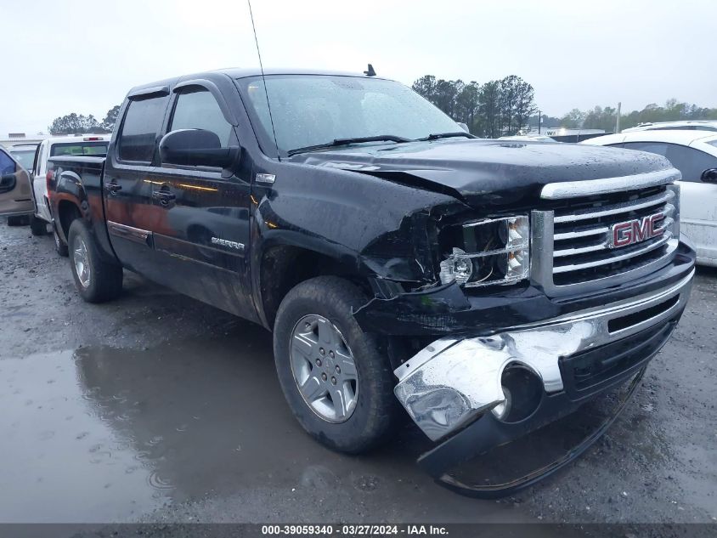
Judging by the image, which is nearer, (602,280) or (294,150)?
(602,280)

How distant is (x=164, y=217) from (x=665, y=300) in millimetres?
3139

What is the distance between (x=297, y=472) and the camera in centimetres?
298

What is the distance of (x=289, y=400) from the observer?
333 cm

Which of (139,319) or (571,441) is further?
(139,319)

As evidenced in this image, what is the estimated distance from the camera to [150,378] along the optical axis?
4216 mm

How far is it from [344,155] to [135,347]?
271 centimetres

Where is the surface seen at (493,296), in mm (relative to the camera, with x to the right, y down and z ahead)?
(540, 108, 2394)

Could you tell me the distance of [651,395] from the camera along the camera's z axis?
12.0ft

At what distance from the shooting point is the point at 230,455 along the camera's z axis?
10.4ft

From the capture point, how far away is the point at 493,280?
8.09ft

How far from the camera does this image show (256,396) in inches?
152

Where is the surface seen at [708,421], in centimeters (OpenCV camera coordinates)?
(195, 85, 335)

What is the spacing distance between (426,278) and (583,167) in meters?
0.86

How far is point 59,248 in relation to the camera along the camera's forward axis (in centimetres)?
867

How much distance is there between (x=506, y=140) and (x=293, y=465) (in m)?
2.24

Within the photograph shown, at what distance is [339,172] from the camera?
9.26 feet

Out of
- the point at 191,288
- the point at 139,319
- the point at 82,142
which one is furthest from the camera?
the point at 82,142

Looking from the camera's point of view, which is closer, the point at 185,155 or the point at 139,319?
the point at 185,155

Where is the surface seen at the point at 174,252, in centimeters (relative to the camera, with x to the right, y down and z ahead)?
(-127, -11, 416)

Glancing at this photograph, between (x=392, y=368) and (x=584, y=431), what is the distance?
4.17 feet

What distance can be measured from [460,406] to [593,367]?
2.19 feet

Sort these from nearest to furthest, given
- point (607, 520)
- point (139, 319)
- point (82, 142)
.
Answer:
point (607, 520) < point (139, 319) < point (82, 142)
